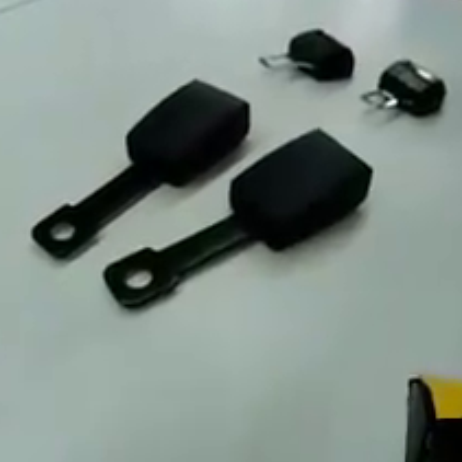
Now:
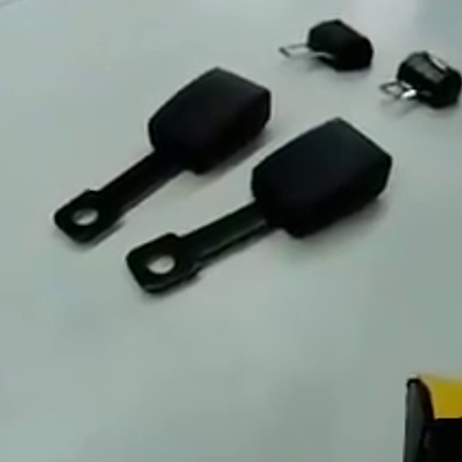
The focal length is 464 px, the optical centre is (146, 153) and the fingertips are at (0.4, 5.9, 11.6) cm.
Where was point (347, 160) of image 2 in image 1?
[326, 172]
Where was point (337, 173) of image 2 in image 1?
[316, 184]
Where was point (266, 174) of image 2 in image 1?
[244, 186]
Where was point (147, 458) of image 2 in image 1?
out of view
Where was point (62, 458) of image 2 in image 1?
out of view
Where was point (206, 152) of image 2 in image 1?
[185, 165]
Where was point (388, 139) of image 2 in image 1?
[369, 149]
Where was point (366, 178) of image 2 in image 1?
[346, 189]
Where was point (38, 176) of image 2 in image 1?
[19, 188]
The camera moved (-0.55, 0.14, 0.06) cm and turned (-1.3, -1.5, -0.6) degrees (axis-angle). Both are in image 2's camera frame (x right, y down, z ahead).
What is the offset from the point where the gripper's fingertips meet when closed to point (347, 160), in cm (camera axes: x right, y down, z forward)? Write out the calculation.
Same point in image 1: (326, 172)
Lens distortion: too large to triangulate
Depth by eye ≈ 23.9 cm
Right of the camera ≈ 11.0 cm
Down from the camera ≈ 0.4 cm
From the fingertips = (right, down, depth) - fingertips = (11.0, 0.4, 23.9) - (0.4, 5.9, 11.6) = (10.6, -5.5, 12.3) cm
Between the fingers? no
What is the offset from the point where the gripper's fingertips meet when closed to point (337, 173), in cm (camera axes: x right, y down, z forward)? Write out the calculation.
Same point in image 1: (316, 184)
Lens distortion: too large to triangulate
Depth by eye ≈ 23.5 cm
Right of the camera ≈ 10.2 cm
Down from the camera ≈ 1.1 cm
From the fingertips = (right, down, depth) - fingertips = (10.2, 1.1, 23.5) - (0.4, 5.9, 11.6) = (9.8, -4.8, 11.9) cm
Between the fingers? no
